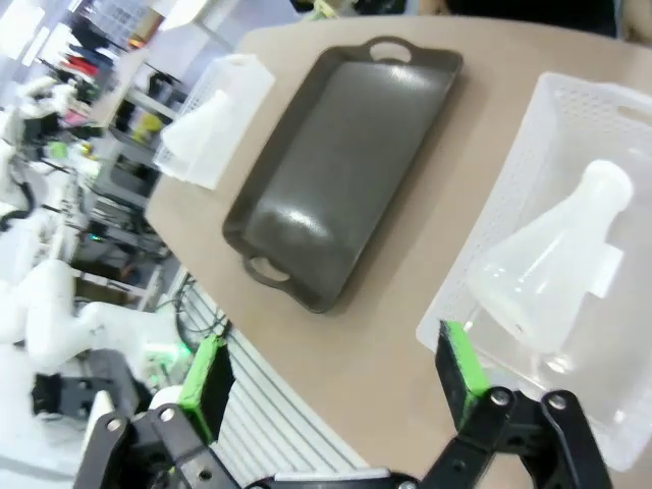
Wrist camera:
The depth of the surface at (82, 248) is 241.1 cm.
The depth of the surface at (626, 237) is 27.0 cm.
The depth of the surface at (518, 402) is 9.3 cm.
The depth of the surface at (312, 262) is 49.7 cm.
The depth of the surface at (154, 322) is 84.5 cm.
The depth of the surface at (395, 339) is 39.3 cm.
